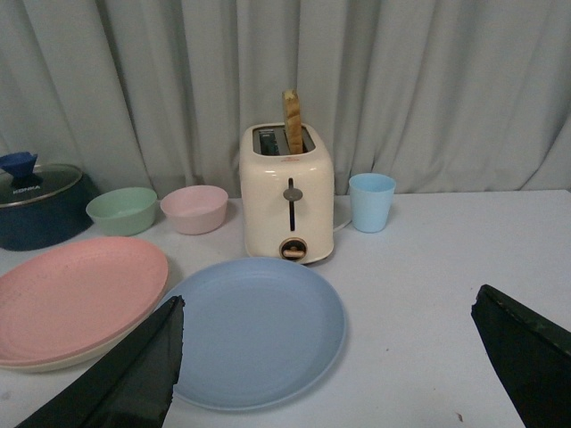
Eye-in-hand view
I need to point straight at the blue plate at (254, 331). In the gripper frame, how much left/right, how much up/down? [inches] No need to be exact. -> In the gripper frame, pointing the fingers straight at the blue plate at (254, 331) calls for a shift of 2 inches to the left and 10 inches down.
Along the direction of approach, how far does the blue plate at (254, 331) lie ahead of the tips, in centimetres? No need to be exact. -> Along the gripper's pointing direction, the blue plate at (254, 331) lies ahead of the fingertips by 23 centimetres.
